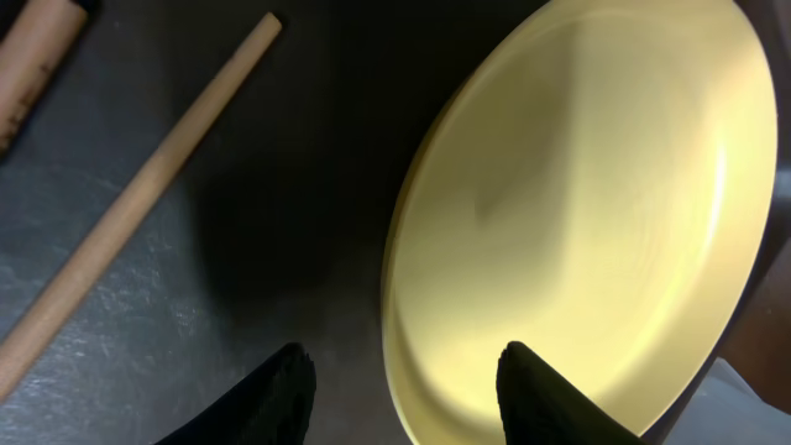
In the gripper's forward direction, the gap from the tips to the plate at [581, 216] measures 0.068 m.
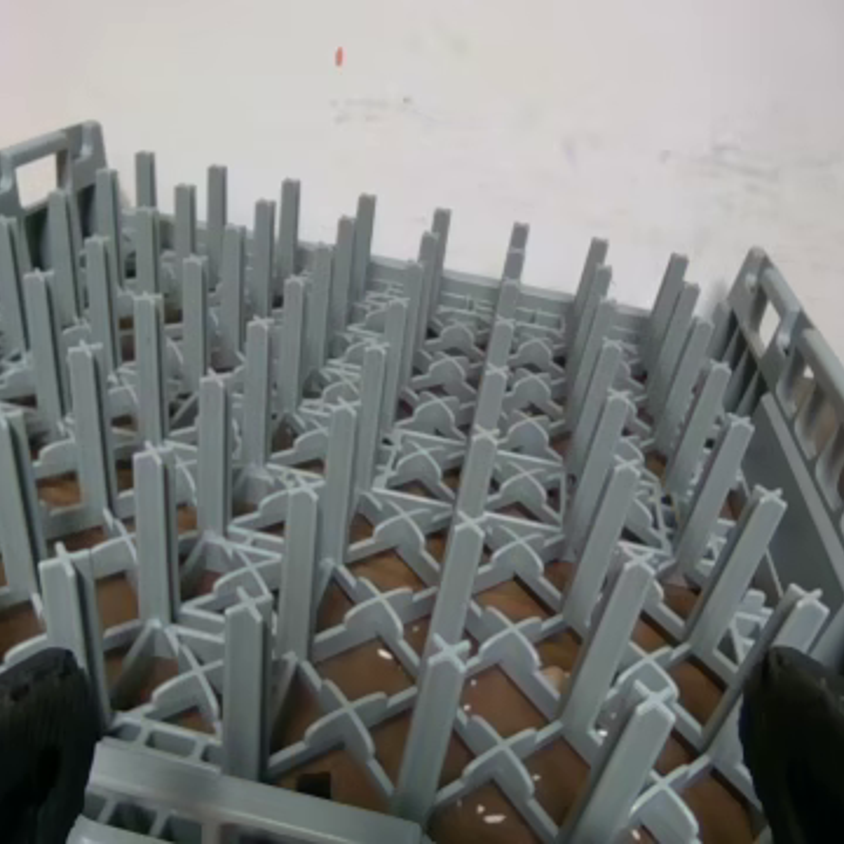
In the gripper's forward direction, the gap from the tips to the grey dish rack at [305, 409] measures 0.310 m.
